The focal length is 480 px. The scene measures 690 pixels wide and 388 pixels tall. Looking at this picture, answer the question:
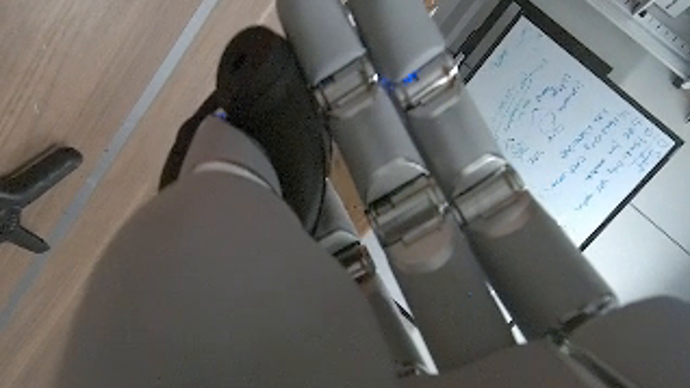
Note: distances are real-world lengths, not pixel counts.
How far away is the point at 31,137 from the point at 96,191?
0.118m

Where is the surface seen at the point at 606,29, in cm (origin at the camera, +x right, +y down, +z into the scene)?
(108.1, -62.1, 226.8)

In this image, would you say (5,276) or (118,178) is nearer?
(5,276)

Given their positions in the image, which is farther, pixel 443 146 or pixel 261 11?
pixel 261 11

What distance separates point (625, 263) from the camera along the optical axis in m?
2.360

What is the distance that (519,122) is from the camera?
2150 mm

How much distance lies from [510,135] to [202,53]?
1.891 metres

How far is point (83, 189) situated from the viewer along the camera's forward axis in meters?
0.408

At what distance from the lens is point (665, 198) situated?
2360 millimetres

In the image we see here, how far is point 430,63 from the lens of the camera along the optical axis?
0.117m

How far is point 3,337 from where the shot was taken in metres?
0.439

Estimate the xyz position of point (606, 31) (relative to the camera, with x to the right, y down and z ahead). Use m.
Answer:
(1.082, -0.613, 2.268)

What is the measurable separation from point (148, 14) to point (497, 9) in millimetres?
2062

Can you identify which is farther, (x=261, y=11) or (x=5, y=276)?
(x=261, y=11)

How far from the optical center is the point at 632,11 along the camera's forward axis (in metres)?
2.183

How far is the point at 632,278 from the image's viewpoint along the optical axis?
235.3 centimetres

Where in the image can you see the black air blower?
(267, 105)

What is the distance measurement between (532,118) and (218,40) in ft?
6.271
